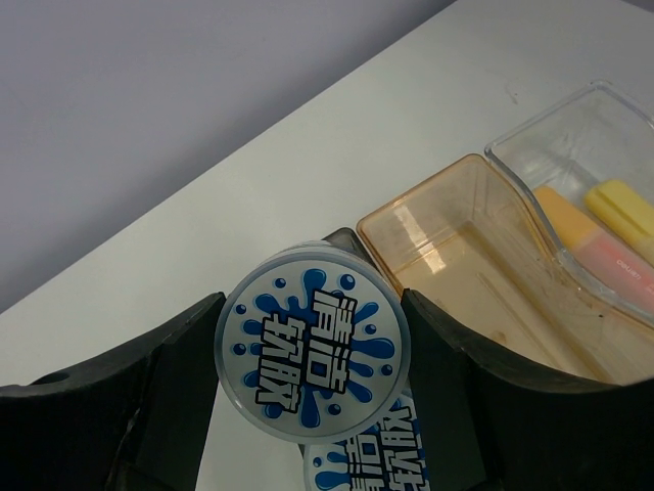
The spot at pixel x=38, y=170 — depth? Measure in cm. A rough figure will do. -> About 31 centimetres.
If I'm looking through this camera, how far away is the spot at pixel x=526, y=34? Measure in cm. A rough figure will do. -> About 34 centimetres.
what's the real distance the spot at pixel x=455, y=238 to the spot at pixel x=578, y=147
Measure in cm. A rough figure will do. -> About 11 centimetres.
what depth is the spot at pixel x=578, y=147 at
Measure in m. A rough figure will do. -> About 0.28 metres.
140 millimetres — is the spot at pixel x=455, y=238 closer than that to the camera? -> No.
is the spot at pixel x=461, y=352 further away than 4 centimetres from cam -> Yes.
